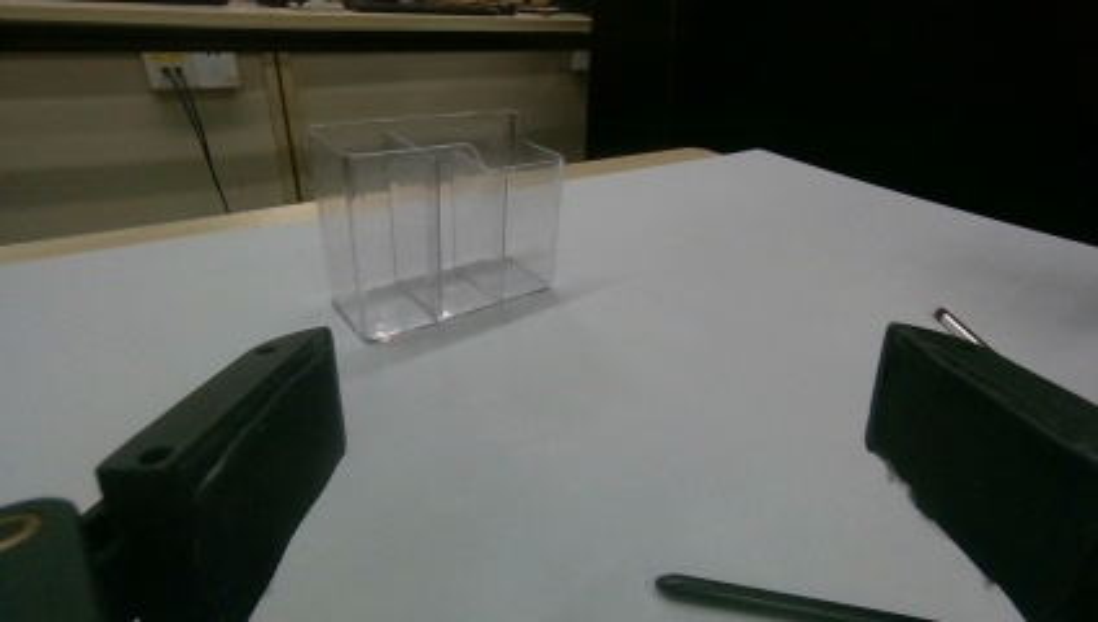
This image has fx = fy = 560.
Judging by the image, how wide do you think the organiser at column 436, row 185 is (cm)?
12.9 centimeters.
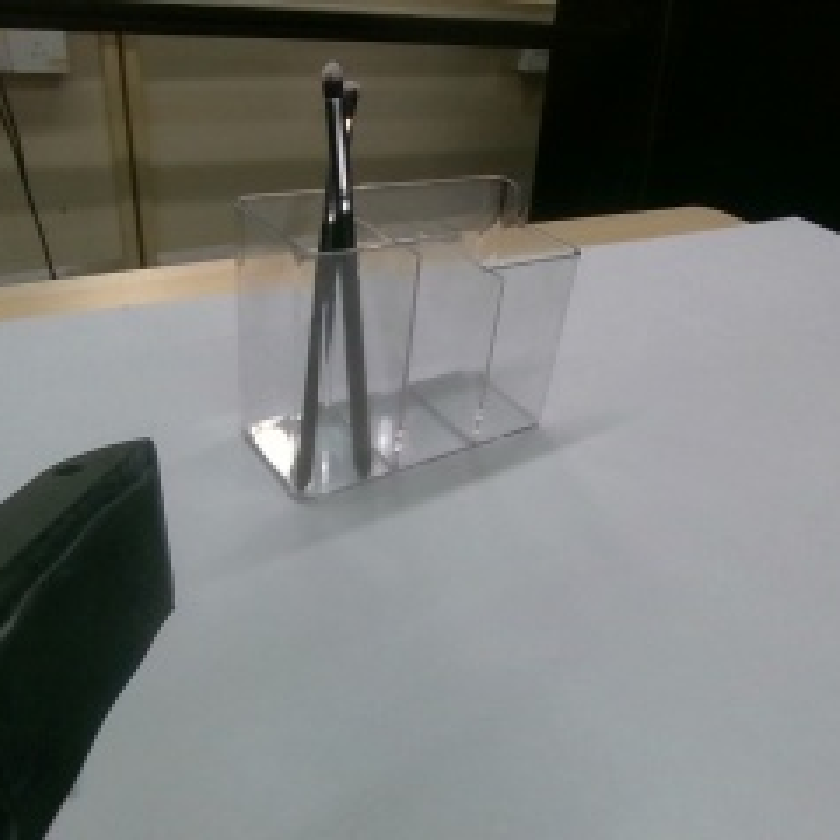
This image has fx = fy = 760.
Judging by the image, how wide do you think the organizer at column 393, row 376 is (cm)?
13.3 centimeters.
